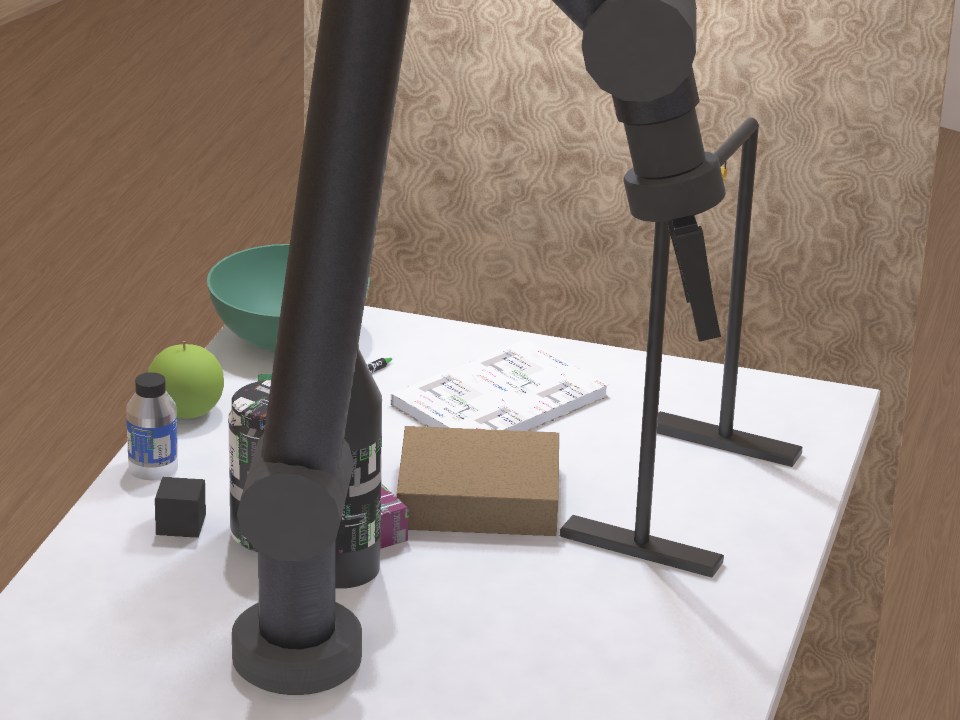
(1) To grasp the cube at pixel 180,507, what opening width is needed (metres)?
Solution: approx. 0.05 meters
(2) Could you tell me whether the bottle at pixel 151,429 would fit into a gap 0.02 meters wide?
Solution: no
(3) Would a 0.3 meters slot accommodate the box at pixel 480,480 widthwise?
Solution: yes
(4) Can you tell how far the cube at pixel 180,507 is from the camera (metres)?
Solution: approx. 2.59 meters
(5) What's the depth to the bottle at pixel 151,429 (metres)?
Solution: approx. 2.67 meters
